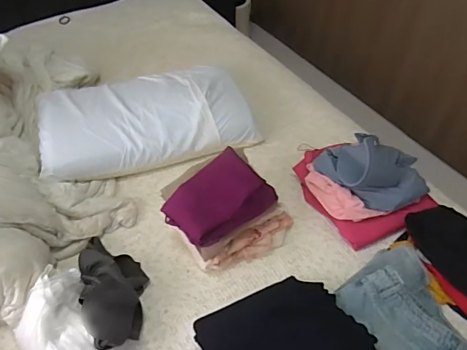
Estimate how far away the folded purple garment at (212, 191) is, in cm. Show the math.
Edges: (167, 223), (245, 161)
Actual span ≈ 24.3 cm
Apparent span = sqrt((245 - 167)^2 + (223 - 161)^2) = 100 px
Focal length ≈ 420 px
Depth = focal length * actual span / apparent span = 420 * 24.3 / 100 = 102.1 cm
